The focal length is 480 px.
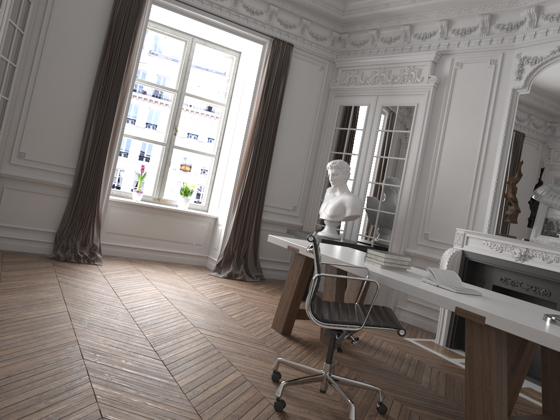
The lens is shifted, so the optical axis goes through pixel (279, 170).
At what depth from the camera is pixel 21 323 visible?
3.01 meters

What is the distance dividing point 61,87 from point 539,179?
4947 mm

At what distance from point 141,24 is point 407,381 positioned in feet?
14.8

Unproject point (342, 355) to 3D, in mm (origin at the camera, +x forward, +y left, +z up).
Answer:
(3687, -478, -1411)

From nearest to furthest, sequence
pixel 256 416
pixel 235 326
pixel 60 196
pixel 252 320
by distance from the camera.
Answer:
1. pixel 256 416
2. pixel 235 326
3. pixel 252 320
4. pixel 60 196

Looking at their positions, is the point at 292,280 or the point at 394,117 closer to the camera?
the point at 292,280

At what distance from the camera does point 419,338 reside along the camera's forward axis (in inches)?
188

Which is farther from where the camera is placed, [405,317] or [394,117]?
[394,117]

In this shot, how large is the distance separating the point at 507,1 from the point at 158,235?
4864mm

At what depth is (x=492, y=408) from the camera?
226 cm

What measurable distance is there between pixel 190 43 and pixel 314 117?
197cm

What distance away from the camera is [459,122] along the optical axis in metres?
5.43

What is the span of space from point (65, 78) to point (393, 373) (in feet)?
14.3

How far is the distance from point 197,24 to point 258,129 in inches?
60.3

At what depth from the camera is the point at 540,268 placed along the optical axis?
400cm

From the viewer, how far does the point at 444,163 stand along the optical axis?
17.9 ft

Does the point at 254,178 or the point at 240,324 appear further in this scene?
the point at 254,178

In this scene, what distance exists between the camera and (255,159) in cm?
619

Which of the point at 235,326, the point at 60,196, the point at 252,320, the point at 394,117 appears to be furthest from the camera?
the point at 394,117

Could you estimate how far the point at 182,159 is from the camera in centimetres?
946

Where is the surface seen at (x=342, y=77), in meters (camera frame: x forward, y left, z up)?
(6.68, -0.86, 1.28)

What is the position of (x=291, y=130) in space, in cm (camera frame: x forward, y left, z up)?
(660, -15, 55)

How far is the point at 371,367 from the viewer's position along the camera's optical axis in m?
3.54
